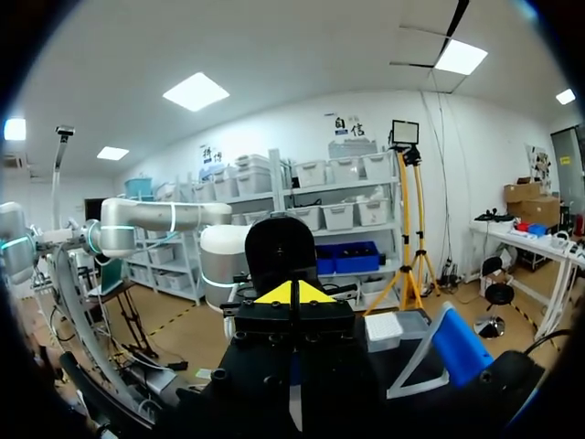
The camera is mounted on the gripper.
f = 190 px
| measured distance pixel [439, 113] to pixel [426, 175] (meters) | 0.97 |
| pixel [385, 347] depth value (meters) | 0.43 |
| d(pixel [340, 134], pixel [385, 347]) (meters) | 2.27 |
